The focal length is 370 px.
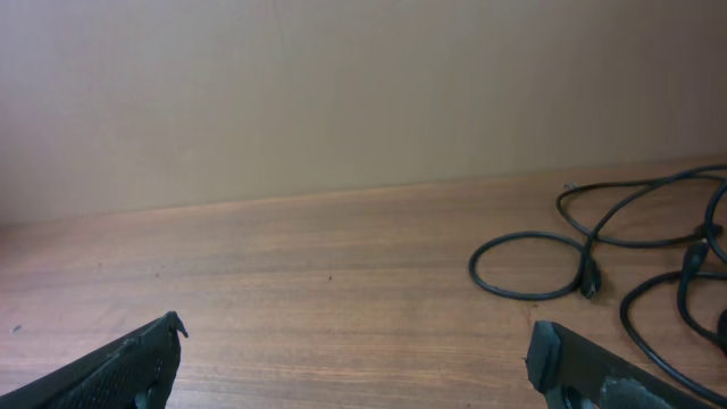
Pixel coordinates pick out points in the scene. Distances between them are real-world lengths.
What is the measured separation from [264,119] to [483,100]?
13.98 inches

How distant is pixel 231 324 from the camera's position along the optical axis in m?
0.391

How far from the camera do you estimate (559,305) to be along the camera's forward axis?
33.2 centimetres

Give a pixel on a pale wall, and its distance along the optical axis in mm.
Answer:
[340,92], 581 mm

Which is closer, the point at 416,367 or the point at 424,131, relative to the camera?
the point at 416,367

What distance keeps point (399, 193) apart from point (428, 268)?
20.9cm

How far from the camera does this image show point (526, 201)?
19.88 inches

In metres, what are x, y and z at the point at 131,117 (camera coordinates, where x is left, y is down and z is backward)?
(0.415, -0.157, -0.664)

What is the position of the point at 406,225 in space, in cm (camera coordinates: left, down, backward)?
(-6.4, 3.0, -50.8)

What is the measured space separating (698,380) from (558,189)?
1.012ft

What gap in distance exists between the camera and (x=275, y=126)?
0.626 metres

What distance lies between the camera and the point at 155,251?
577 millimetres

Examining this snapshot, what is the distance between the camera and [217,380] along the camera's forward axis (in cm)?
32.7

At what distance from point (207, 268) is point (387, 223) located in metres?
0.256

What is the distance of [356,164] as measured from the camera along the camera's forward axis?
0.633 m

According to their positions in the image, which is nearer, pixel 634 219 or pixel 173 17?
pixel 634 219

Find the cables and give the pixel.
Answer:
(591, 278)

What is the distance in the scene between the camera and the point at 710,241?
0.358 meters

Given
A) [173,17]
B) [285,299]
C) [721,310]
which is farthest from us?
[173,17]
